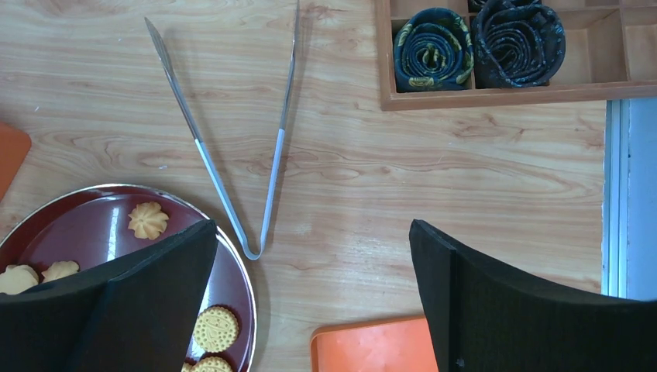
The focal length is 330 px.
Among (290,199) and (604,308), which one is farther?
(290,199)

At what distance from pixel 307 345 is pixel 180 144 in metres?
0.274

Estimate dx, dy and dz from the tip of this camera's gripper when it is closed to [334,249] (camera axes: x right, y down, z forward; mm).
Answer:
(16, 55, 235)

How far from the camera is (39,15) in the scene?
395mm

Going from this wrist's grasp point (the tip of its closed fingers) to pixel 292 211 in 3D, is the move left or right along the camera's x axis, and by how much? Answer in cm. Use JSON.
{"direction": "left", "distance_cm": 3.2}

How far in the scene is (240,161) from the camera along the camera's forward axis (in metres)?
0.389

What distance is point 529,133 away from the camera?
39.6 centimetres

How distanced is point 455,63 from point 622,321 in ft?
1.167

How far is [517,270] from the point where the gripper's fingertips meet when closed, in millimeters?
84

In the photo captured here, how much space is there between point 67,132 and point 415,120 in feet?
1.349

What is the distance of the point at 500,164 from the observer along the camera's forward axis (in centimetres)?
39.3

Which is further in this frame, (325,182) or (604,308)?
(325,182)

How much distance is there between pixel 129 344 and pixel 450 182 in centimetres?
36.7

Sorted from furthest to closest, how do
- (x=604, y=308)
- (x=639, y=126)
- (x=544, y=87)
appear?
(x=639, y=126) > (x=544, y=87) > (x=604, y=308)

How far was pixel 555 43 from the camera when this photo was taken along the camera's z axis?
33.5 cm

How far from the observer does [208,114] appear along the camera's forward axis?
0.391 m

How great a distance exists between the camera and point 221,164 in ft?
1.273

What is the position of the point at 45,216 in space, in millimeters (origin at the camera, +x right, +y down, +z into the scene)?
(-310, 36, 365)

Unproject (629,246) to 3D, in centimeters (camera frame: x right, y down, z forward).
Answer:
(38.2, 7.9, 41.4)

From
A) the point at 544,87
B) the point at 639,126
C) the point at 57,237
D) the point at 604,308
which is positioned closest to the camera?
the point at 604,308

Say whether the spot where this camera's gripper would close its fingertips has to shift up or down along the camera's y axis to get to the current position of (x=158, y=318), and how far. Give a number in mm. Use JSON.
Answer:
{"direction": "down", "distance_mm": 20}

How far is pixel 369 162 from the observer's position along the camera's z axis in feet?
1.283

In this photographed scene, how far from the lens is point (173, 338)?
0.108 m

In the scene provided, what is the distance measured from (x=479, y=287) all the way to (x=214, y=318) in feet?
1.126

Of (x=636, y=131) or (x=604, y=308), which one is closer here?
(x=604, y=308)

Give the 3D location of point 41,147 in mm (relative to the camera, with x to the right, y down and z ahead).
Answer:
(-333, -43, 386)

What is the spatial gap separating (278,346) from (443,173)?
0.903 ft
